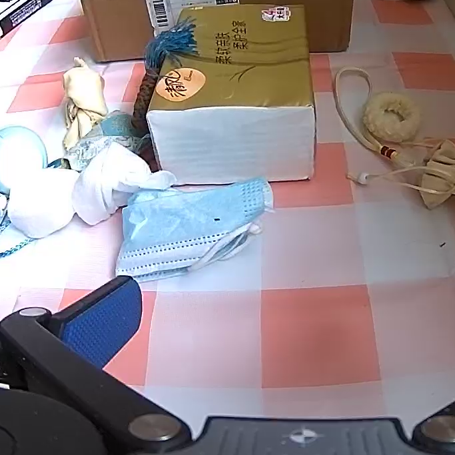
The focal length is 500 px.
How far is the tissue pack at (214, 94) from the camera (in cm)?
28.8
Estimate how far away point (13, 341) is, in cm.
7.4
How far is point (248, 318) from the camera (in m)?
0.242
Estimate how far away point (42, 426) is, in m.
0.052
